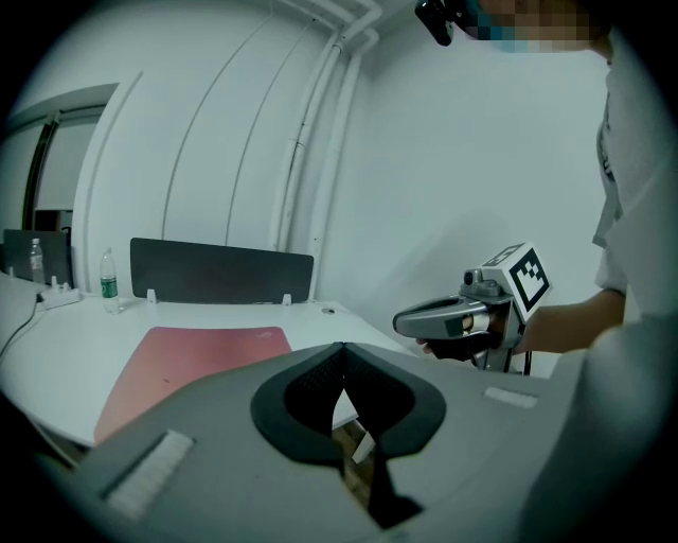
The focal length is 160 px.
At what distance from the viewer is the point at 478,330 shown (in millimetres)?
139

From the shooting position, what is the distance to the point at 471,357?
15.6 centimetres

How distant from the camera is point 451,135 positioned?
18.19 inches

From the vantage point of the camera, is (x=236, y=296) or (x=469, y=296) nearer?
(x=469, y=296)

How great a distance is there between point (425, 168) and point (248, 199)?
2.623 feet

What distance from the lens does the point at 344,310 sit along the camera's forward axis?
825mm

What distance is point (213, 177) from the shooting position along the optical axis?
0.54m

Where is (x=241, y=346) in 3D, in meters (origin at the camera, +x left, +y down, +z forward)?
(0.288, 0.224, 0.391)

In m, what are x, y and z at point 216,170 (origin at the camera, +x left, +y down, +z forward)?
(0.555, -0.441, 0.541)

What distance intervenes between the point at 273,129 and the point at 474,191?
923 mm

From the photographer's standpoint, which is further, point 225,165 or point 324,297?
point 324,297

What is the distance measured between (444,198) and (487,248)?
0.786ft

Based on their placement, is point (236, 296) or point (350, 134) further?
point (350, 134)

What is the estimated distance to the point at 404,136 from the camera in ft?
2.11

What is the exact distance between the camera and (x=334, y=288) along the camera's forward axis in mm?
952

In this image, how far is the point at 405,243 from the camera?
24.65 inches

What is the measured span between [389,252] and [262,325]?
59.0 centimetres

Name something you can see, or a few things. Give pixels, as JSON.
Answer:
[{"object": "mat", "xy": [196, 355]}]
